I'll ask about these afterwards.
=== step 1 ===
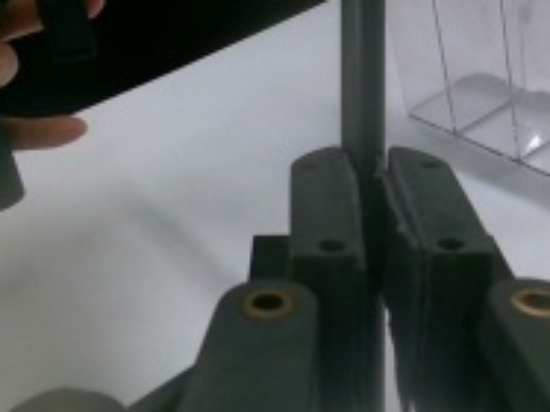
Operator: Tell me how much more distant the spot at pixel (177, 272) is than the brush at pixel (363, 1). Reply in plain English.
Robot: The front-to-back separation from the brush at pixel (363, 1) back to the spot at pixel (177, 272) is 20.2 centimeters.
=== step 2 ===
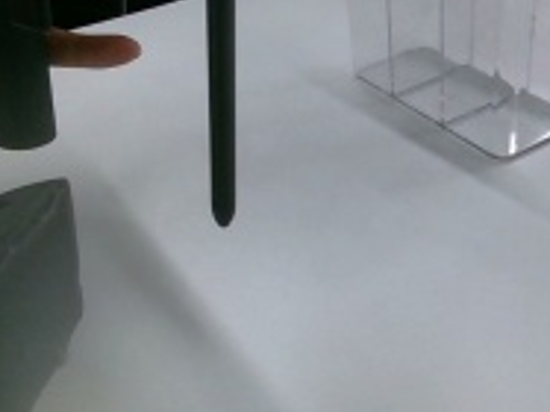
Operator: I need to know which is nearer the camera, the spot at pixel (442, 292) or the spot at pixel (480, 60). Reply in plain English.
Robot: Between the spot at pixel (442, 292) and the spot at pixel (480, 60), the one closer to the camera is the spot at pixel (442, 292).
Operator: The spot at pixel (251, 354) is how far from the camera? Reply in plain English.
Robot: The estimated depth of the spot at pixel (251, 354) from the camera is 22.1 centimeters.
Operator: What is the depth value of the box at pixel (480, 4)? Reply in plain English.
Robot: Looking through the camera, the box at pixel (480, 4) is about 25.2 centimeters away.
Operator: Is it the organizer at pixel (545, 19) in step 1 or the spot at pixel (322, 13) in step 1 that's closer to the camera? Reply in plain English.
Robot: In the depth comparison of the organizer at pixel (545, 19) in step 1 and the spot at pixel (322, 13) in step 1, the closer one is the organizer at pixel (545, 19) in step 1.
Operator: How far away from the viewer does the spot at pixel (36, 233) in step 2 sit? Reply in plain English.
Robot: Looking through the camera, the spot at pixel (36, 233) in step 2 is about 7.1 centimeters away.
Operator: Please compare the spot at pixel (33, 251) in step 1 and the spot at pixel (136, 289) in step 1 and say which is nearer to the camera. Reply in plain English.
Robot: Looking at the spot at pixel (33, 251) in step 1 and the spot at pixel (136, 289) in step 1, the camera sits closer to the spot at pixel (136, 289) in step 1.
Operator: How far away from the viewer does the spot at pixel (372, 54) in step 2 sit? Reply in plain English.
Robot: The spot at pixel (372, 54) in step 2 is at a depth of 34.4 centimeters.
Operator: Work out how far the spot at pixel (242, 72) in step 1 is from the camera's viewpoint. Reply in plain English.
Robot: The scene depth at the spot at pixel (242, 72) in step 1 is 45.9 centimeters.
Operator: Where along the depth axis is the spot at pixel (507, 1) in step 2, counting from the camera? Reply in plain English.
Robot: The depth of the spot at pixel (507, 1) in step 2 is 24.1 centimeters.
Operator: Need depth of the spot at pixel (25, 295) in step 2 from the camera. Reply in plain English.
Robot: Judging by eye, the spot at pixel (25, 295) in step 2 is 7.0 centimeters from the camera.
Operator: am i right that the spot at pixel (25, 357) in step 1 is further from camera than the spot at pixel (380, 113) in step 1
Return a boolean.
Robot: True
